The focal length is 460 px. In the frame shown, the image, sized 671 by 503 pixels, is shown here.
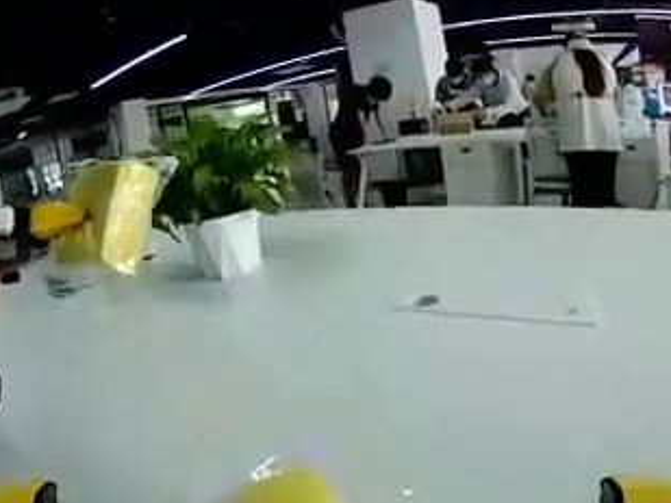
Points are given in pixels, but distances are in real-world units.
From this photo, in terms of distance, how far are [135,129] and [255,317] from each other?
5766 mm

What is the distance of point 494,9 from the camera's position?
5158 millimetres

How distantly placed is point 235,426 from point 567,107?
8.038ft

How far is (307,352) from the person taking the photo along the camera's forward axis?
22.68 inches

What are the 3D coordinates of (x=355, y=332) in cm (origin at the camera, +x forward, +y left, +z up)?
(60.9, -2.6, -10.9)

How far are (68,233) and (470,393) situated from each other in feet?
1.321

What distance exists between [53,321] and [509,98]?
4.139 meters

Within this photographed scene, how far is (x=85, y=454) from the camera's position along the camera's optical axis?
40.6cm

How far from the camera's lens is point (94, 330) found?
30.14 inches

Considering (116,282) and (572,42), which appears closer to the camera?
(116,282)

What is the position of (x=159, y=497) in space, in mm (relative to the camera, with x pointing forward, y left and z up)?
(339, 155, -214)

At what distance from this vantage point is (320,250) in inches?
40.75

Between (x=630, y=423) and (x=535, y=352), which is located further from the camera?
(x=535, y=352)

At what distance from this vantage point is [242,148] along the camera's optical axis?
2.857 ft

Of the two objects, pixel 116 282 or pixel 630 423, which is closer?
pixel 630 423

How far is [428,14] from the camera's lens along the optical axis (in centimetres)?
490.4

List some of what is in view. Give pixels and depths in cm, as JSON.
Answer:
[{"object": "thin white sheet", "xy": [496, 306], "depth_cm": 61.1}, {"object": "white pot", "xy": [229, 248], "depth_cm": 90.0}]

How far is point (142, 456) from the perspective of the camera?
398 mm
